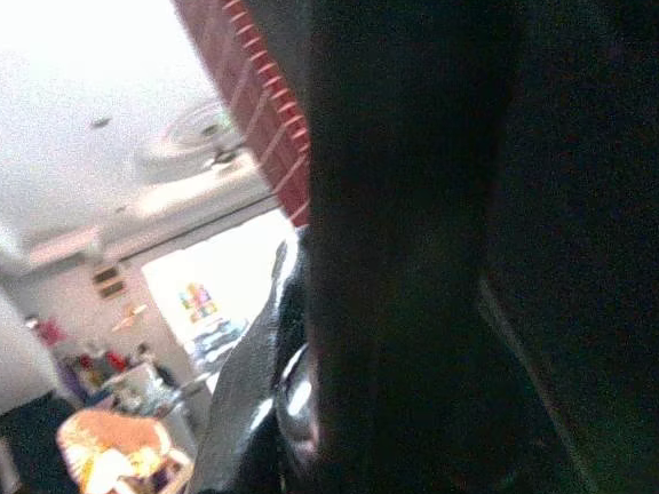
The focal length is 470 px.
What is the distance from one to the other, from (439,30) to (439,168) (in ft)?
0.046

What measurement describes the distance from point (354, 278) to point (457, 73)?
26 millimetres

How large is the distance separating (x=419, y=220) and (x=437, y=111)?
1.2 centimetres

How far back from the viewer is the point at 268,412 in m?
0.059

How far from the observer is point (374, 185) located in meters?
0.053

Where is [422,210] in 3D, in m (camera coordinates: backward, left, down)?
(-0.053, -0.011, -0.004)

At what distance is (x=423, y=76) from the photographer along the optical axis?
48mm

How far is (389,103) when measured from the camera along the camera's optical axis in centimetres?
4.9

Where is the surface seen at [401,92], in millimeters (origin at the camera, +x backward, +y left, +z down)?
(-49, -8, -16)

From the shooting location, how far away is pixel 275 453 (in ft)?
0.193

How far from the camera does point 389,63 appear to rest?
0.159 ft

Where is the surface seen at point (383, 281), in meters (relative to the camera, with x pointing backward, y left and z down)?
(-0.056, -0.006, 0.004)

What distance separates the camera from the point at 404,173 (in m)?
0.052

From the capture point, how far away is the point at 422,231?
0.054 metres

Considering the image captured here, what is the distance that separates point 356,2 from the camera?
0.155 ft
